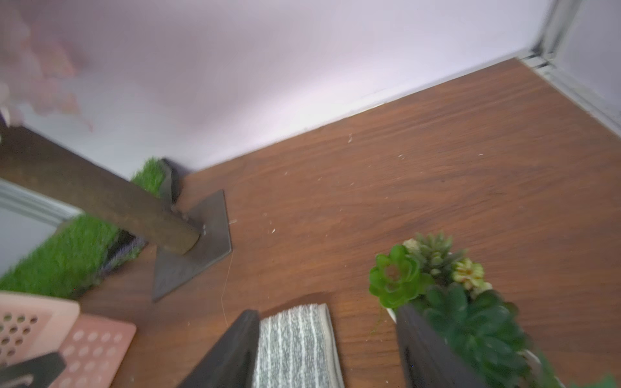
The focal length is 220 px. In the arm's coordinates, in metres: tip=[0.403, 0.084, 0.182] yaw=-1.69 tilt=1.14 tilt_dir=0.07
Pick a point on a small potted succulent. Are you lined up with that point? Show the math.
Small potted succulent: at (423, 275)
Spot straight below the gripper: (379, 347)
Gap right in the picture ≈ 0.053 m
Gap up in the picture ≈ 0.043 m
Picture right, in the arm's axes = (cos(yaw), sin(yaw)) = (cos(-1.69), sin(-1.69)) = (-0.119, -0.993)
Picture up, in the arm's axes = (-sin(yaw), cos(yaw)) = (0.993, -0.119)
Move = gap right × picture right + gap up × picture up = 0.053 × (-0.119, -0.993) + 0.043 × (0.993, -0.119) = (0.036, -0.058) m
New position = tip + move = (0.403, 0.084) + (0.036, -0.058) = (0.439, 0.026) m
Distance to move = √(0.036² + (-0.058)²) = 0.068 m
Lined up (within 0.02 m)? 0.068 ≥ 0.02, so no
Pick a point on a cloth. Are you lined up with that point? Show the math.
Cloth: at (296, 354)
Spot straight below the gripper: (379, 347)
Gap right in the picture ≈ -0.087 m
Gap up in the picture ≈ -0.005 m
Picture right, in the arm's axes = (cos(yaw), sin(yaw)) = (cos(-1.69), sin(-1.69)) = (-0.119, -0.993)
Picture up, in the arm's axes = (-sin(yaw), cos(yaw)) = (0.993, -0.119)
Move = gap right × picture right + gap up × picture up = -0.087 × (-0.119, -0.993) + (-0.005) × (0.993, -0.119) = (0.005, 0.087) m
New position = tip + move = (0.403, 0.084) + (0.005, 0.087) = (0.408, 0.171) m
Distance to move = √(0.005² + 0.087²) = 0.087 m
Lined up (within 0.02 m)? 0.087 ≥ 0.02, so no
